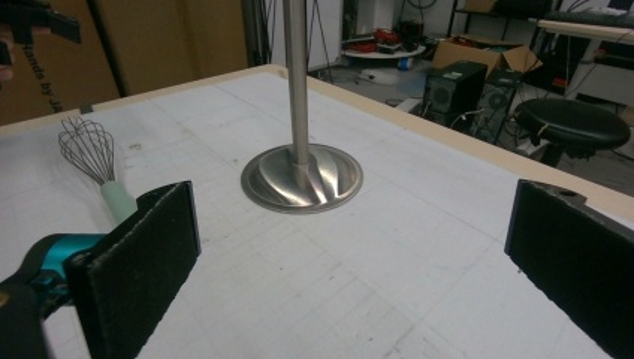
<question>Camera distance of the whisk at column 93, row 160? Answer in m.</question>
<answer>0.435 m.</answer>
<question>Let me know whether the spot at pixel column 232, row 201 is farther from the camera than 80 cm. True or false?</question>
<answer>False.</answer>
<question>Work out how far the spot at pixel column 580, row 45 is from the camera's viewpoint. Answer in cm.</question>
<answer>181.3 cm.</answer>
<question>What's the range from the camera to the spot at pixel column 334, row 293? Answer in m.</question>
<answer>0.262 m.</answer>
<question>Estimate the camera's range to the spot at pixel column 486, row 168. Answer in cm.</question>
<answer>41.1 cm.</answer>
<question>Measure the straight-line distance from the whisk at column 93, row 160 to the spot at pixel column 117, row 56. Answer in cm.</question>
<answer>144.5 cm.</answer>
